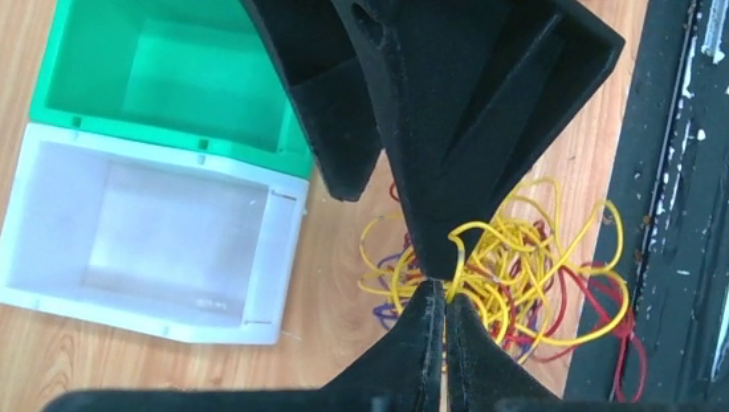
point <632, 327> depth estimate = 398 millimetres
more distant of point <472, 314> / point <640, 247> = point <640, 247>
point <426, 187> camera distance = 144 millimetres
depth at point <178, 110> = 481 millimetres
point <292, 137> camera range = 415 millimetres
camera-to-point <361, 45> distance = 123 millimetres
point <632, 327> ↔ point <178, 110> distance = 390 millimetres
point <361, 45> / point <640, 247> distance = 355 millimetres
